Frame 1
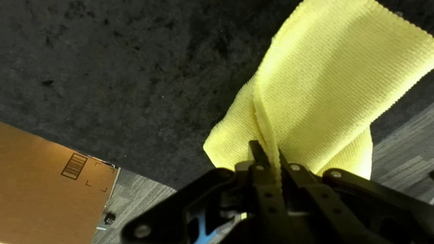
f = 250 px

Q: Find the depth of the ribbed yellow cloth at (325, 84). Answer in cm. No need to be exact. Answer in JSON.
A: {"answer_cm": 15}
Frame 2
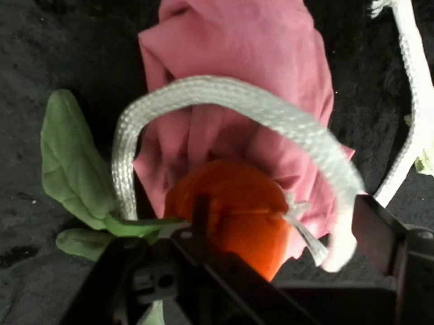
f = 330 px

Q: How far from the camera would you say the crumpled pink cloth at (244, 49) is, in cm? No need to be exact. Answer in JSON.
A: {"answer_cm": 15}
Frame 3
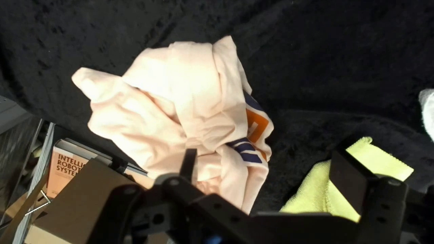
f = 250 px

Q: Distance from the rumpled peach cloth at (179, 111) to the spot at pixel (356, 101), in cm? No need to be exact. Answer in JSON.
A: {"answer_cm": 20}
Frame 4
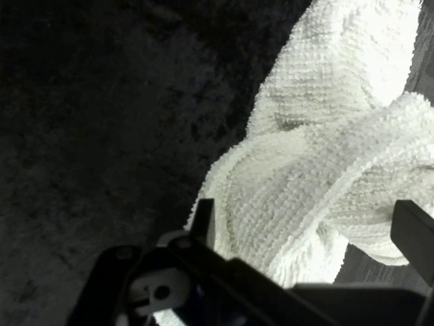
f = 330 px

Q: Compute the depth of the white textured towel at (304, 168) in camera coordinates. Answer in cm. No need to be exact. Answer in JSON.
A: {"answer_cm": 17}
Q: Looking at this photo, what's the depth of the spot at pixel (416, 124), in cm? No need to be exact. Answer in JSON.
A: {"answer_cm": 16}
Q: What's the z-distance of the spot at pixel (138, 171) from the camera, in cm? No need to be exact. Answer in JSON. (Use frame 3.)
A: {"answer_cm": 82}
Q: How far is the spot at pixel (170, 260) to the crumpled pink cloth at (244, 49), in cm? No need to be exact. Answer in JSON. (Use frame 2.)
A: {"answer_cm": 10}
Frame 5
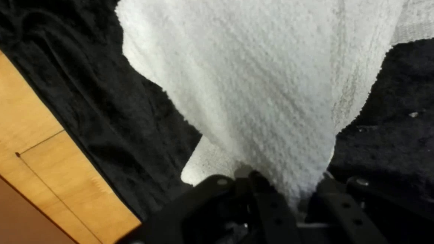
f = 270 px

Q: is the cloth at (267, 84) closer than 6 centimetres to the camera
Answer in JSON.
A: {"answer": false}
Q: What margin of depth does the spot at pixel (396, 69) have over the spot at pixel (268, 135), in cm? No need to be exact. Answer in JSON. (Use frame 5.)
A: {"answer_cm": 5}
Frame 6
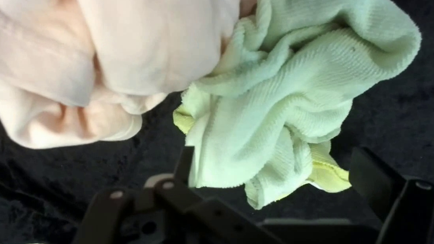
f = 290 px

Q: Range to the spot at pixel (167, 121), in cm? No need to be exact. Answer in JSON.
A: {"answer_cm": 31}
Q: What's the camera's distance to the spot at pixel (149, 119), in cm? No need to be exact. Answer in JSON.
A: {"answer_cm": 31}
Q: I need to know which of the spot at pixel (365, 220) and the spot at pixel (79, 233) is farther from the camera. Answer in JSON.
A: {"answer": "spot at pixel (365, 220)"}
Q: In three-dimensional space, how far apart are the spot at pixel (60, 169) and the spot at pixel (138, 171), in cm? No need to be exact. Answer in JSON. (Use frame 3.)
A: {"answer_cm": 27}
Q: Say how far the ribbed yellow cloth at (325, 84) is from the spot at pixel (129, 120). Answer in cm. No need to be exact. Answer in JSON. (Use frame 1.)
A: {"answer_cm": 15}
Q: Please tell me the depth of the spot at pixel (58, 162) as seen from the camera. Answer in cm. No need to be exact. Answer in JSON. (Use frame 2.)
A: {"answer_cm": 19}
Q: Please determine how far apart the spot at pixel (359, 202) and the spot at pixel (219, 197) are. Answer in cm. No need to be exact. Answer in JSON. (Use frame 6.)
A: {"answer_cm": 17}
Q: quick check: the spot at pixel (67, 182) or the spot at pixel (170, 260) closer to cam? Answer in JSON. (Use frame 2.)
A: {"answer": "spot at pixel (170, 260)"}
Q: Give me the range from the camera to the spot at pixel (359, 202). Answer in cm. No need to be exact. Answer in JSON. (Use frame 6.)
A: {"answer_cm": 36}
